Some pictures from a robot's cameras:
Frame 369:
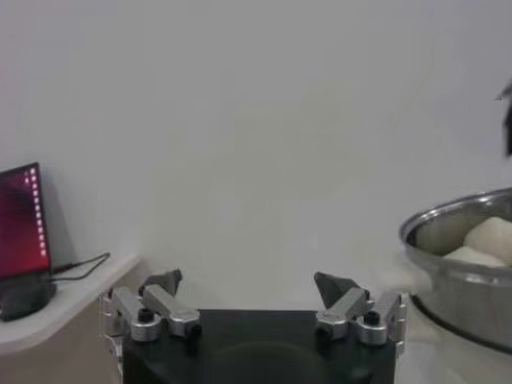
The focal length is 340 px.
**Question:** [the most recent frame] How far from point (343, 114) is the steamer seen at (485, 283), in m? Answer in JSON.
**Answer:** {"estimate_m": 0.451}

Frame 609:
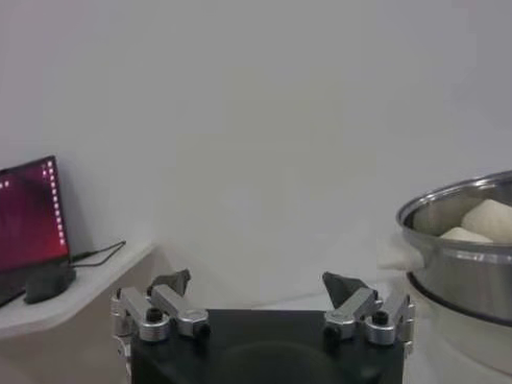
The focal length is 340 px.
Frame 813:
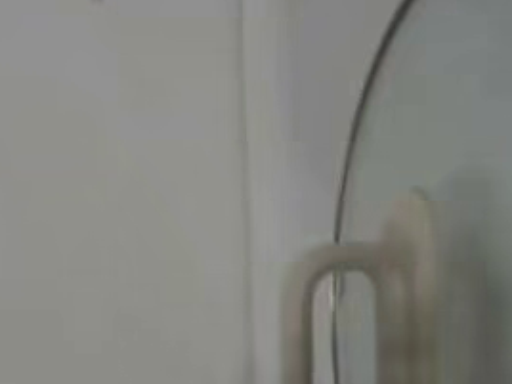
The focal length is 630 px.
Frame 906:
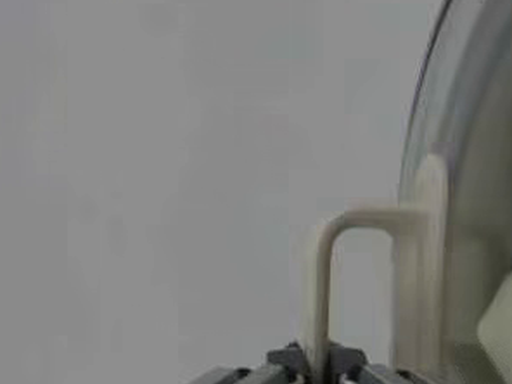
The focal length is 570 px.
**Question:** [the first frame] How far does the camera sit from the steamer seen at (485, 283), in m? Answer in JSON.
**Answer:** {"estimate_m": 0.288}

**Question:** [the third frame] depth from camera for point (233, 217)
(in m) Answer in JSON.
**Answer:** {"estimate_m": 0.586}

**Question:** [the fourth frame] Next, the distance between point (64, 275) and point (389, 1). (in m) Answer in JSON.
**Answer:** {"estimate_m": 0.382}

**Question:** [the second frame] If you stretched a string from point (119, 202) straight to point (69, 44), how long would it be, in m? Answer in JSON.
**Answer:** {"estimate_m": 0.369}

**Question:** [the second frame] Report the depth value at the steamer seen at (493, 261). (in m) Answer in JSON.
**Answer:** {"estimate_m": 0.291}

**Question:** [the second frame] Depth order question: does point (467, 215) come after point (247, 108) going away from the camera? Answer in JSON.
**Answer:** {"estimate": false}

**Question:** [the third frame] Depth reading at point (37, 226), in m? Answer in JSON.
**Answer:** {"estimate_m": 0.558}

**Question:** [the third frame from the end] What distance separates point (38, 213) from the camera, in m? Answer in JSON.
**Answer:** {"estimate_m": 0.757}

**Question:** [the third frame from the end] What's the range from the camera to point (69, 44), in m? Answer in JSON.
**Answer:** {"estimate_m": 0.750}

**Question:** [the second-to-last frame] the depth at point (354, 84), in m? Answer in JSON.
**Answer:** {"estimate_m": 0.329}

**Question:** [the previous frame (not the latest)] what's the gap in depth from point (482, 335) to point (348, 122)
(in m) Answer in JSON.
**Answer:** {"estimate_m": 0.111}

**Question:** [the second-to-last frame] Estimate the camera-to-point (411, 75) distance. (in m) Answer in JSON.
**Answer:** {"estimate_m": 0.270}

